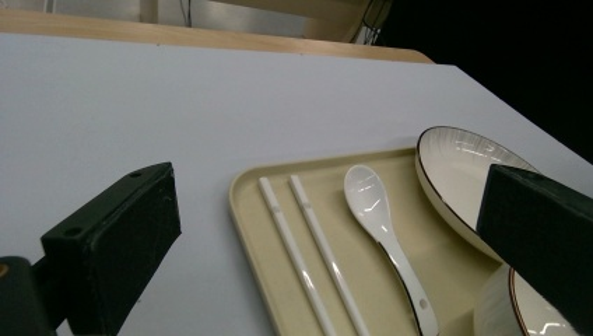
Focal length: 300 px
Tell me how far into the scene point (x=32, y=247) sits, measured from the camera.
167 millimeters

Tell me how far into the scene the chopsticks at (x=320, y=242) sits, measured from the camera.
224 millimeters

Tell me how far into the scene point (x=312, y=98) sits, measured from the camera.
373 millimeters

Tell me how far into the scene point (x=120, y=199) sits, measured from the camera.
66 millimeters

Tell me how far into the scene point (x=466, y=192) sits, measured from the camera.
332 millimeters

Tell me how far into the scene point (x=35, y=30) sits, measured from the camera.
336 millimeters

